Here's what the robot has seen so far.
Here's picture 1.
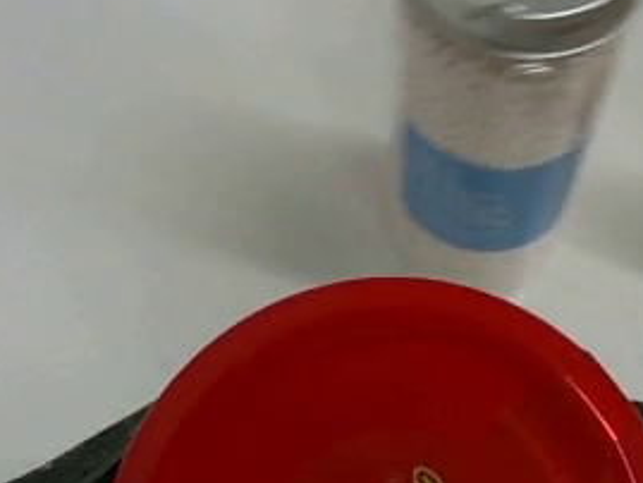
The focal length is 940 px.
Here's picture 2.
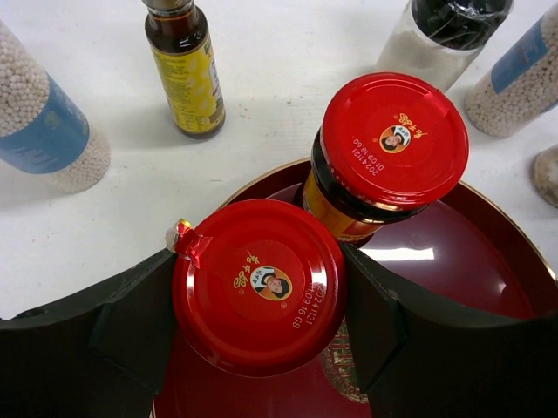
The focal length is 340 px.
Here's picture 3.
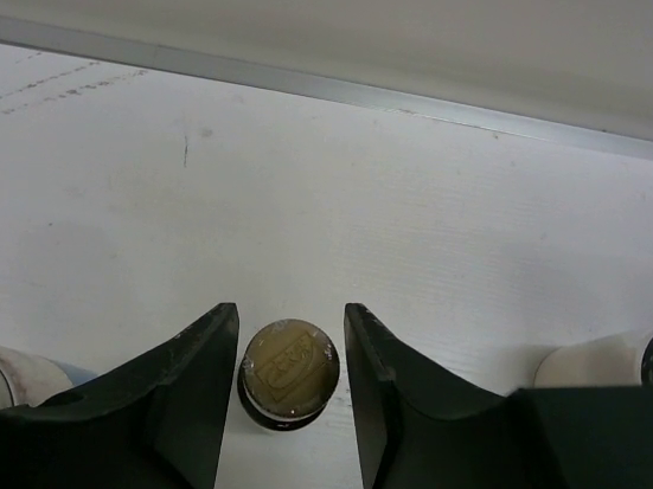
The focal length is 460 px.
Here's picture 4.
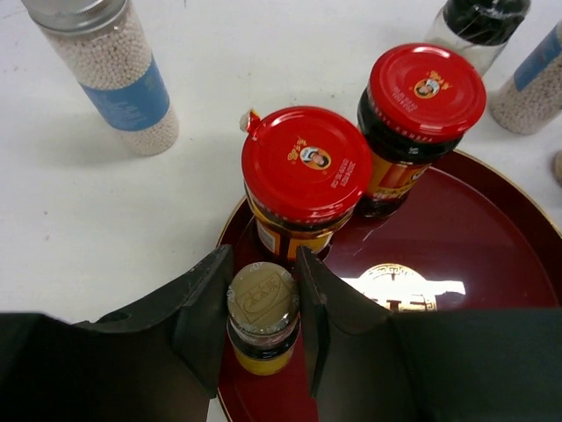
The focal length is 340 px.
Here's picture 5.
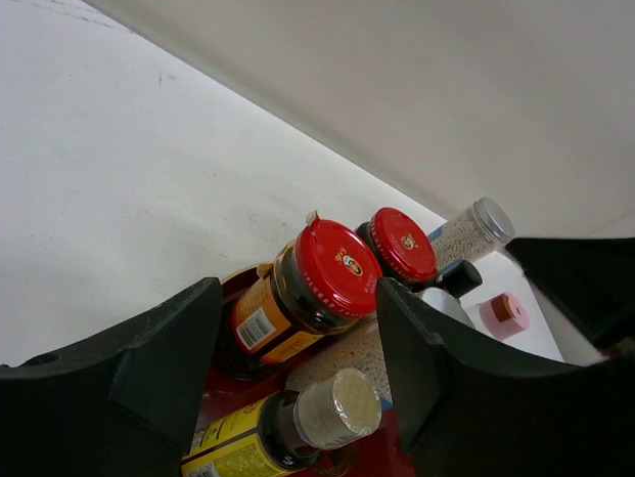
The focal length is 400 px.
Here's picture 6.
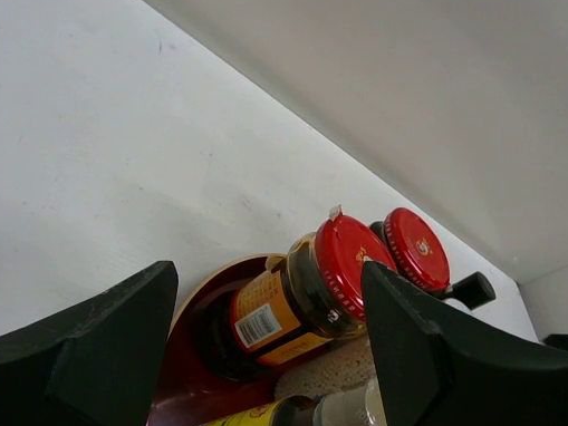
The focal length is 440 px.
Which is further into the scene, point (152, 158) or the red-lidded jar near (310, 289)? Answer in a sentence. Comparing point (152, 158) with the red-lidded jar near (310, 289), the object at greater depth is point (152, 158).
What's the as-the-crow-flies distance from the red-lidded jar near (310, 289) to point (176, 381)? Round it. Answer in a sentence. The actual distance between the red-lidded jar near (310, 289) and point (176, 381) is close to 12 cm.
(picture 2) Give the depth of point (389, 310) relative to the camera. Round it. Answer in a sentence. In camera coordinates, point (389, 310) has a depth of 8 cm.
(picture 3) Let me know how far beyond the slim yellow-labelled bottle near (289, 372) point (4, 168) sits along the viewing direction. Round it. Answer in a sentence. With the slim yellow-labelled bottle near (289, 372) set to zero depth, point (4, 168) sits at 17 cm.
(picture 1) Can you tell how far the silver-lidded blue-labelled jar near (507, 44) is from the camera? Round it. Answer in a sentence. The scene depth at the silver-lidded blue-labelled jar near (507, 44) is 21 cm.
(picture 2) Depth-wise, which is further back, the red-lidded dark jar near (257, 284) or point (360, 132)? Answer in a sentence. Comparing how far the red-lidded dark jar near (257, 284) and point (360, 132) are from the camera, the farther is point (360, 132).
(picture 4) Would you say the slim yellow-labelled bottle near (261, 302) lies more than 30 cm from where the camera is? no
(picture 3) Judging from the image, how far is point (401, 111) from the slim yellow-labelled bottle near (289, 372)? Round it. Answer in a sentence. The estimated distance from the slim yellow-labelled bottle near (289, 372) to point (401, 111) is 27 cm.
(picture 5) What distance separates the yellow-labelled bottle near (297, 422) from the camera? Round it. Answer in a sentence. The yellow-labelled bottle near (297, 422) is at a depth of 18 cm.
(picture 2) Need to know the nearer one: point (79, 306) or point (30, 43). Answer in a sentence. Measured from the camera, the closer of point (79, 306) and point (30, 43) is point (79, 306).
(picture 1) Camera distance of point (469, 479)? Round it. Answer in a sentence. The estimated depth of point (469, 479) from the camera is 10 cm.
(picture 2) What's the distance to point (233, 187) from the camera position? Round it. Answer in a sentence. The estimated depth of point (233, 187) from the camera is 28 cm.
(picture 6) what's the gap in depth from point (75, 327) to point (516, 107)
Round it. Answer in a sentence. From the camera, point (516, 107) is more distant than point (75, 327) by 53 cm.
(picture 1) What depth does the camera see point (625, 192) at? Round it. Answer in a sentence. Along the camera's viewing axis, point (625, 192) is 35 cm out.
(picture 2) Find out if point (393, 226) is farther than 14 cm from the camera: yes
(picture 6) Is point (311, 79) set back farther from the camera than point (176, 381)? yes
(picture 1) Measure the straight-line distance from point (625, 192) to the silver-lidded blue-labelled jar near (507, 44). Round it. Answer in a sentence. Measured point to point, point (625, 192) and the silver-lidded blue-labelled jar near (507, 44) are 16 cm apart.
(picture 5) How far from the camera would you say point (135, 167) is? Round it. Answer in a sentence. From the lens, point (135, 167) is about 36 cm away.
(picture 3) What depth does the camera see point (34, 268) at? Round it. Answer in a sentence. Point (34, 268) lies at roughly 28 cm from the camera.
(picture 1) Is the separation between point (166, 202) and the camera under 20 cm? no
